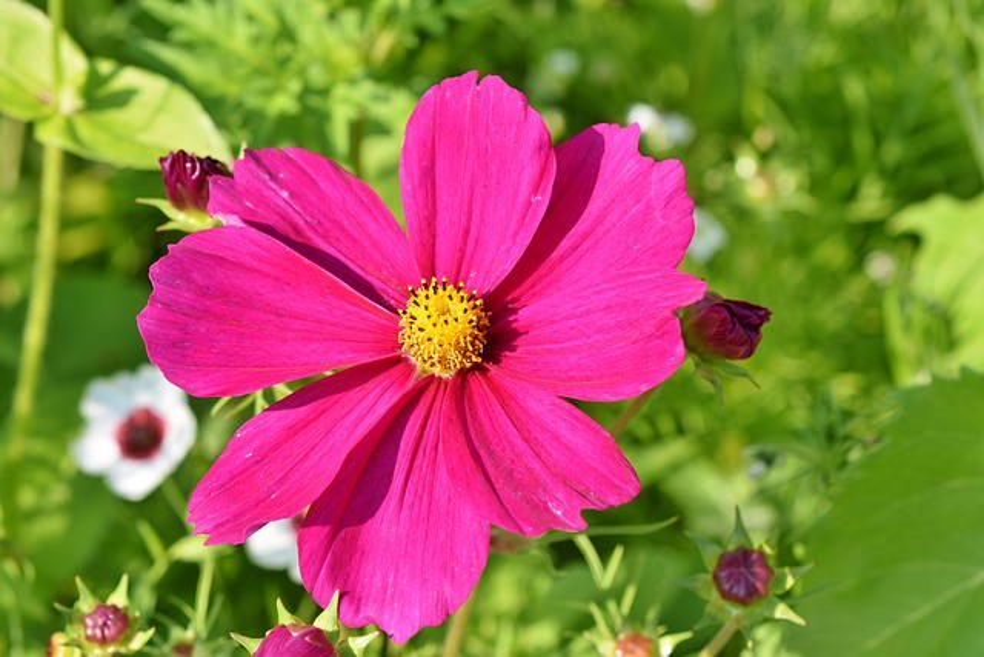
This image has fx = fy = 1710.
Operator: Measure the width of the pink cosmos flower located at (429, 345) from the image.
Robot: Roughly 81 millimetres
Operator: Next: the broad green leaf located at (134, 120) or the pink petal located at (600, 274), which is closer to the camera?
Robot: The pink petal
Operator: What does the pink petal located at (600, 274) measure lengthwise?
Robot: Roughly 37 millimetres
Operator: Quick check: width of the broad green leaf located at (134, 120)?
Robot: Roughly 17 millimetres
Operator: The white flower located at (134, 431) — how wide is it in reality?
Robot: Roughly 22 millimetres
